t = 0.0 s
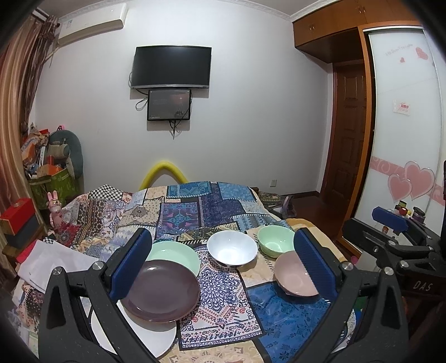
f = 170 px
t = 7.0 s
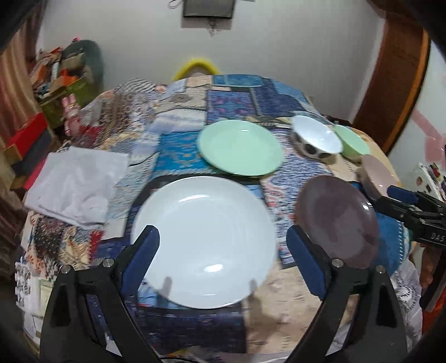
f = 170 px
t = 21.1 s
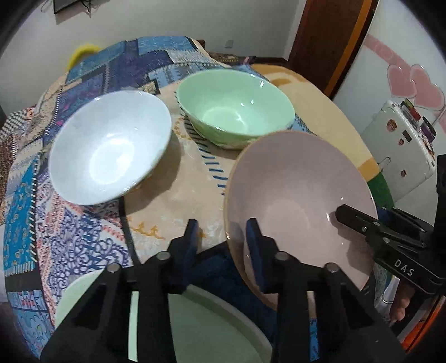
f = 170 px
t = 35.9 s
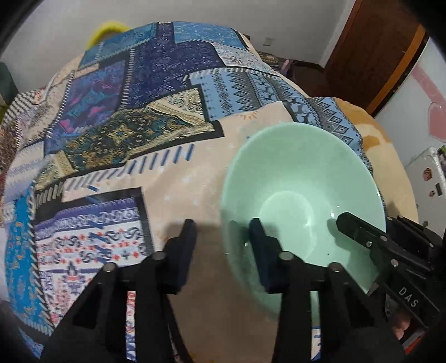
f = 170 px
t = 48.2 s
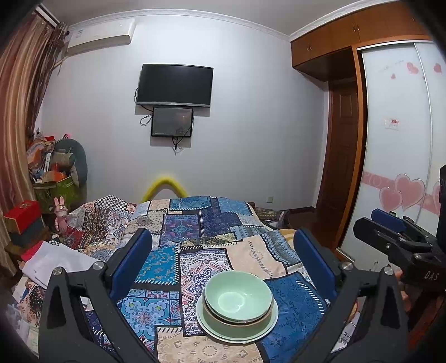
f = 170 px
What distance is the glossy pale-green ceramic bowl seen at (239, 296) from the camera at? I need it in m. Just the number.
0.34

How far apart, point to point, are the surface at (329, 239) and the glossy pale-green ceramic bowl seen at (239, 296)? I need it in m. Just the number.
1.89

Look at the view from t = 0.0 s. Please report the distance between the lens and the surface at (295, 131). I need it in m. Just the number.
1.91

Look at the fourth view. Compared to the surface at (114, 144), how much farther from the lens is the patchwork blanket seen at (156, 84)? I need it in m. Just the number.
0.08

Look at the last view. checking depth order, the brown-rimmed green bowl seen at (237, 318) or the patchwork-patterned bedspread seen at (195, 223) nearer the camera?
brown-rimmed green bowl

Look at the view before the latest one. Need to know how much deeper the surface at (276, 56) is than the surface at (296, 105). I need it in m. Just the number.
0.82

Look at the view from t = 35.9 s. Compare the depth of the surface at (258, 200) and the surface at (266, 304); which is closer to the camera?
surface at (266, 304)

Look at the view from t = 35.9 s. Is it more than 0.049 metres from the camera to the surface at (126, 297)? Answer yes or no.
yes

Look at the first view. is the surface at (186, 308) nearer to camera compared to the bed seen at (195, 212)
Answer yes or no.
yes

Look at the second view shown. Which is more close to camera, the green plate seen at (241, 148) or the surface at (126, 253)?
surface at (126, 253)

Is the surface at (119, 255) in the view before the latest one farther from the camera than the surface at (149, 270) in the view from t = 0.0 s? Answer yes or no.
no

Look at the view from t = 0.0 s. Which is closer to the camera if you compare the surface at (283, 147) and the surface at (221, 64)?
surface at (221, 64)

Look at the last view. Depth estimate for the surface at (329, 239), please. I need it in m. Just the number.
1.70

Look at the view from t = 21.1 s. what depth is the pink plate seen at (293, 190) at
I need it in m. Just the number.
0.16

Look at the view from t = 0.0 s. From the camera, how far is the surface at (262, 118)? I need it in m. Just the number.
1.75

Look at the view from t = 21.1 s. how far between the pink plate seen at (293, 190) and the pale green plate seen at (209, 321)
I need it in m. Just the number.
0.14

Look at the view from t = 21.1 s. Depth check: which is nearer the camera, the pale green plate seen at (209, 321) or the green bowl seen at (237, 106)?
pale green plate

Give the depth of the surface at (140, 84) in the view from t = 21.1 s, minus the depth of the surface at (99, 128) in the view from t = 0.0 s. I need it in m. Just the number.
-0.97

